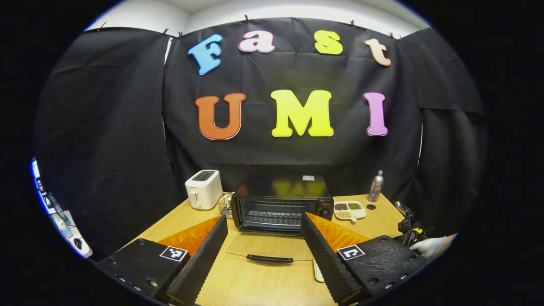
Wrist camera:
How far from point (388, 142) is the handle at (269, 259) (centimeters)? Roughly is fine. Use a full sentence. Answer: A string stretched from the handle at (269, 259) to point (388, 142) would measure 89 cm.
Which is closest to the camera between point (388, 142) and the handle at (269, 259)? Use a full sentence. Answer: The nearer to the camera, of point (388, 142) and the handle at (269, 259), is the handle at (269, 259).
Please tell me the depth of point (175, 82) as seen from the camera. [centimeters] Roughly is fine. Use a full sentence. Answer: The z-distance from the camera to point (175, 82) is 73 cm.
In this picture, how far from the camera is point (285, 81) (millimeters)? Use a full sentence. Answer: The depth of point (285, 81) is 754 mm.
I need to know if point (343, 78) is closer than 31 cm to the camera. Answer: No
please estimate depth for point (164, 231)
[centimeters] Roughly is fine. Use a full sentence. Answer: In camera coordinates, point (164, 231) has a depth of 40 cm.
